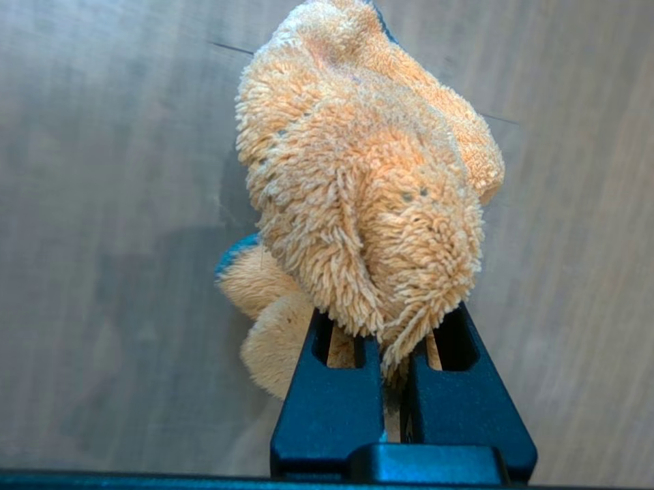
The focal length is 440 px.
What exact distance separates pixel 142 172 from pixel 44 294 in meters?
0.058

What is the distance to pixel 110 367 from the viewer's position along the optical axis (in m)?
0.172

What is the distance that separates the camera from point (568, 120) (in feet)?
0.573

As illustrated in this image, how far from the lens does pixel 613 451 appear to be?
20.6cm

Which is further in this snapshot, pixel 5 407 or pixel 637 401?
pixel 637 401

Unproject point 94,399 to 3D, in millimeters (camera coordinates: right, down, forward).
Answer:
(-90, 60, 173)

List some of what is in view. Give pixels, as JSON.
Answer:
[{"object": "cloth", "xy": [364, 198]}]

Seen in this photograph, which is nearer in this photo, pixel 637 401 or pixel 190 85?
pixel 190 85

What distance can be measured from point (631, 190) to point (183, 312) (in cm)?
19.6

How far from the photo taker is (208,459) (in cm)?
18.1

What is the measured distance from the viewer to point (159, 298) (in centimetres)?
16.9

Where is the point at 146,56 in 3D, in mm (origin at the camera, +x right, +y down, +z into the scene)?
(-61, -64, 150)

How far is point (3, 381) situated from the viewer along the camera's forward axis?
0.549 feet

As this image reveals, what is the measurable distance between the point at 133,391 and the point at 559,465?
196 millimetres

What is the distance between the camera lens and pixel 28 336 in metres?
0.166

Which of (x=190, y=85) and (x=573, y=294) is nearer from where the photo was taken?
(x=190, y=85)

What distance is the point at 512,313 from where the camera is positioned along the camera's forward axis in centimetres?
18.9

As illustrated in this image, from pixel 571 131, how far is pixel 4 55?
0.208 m
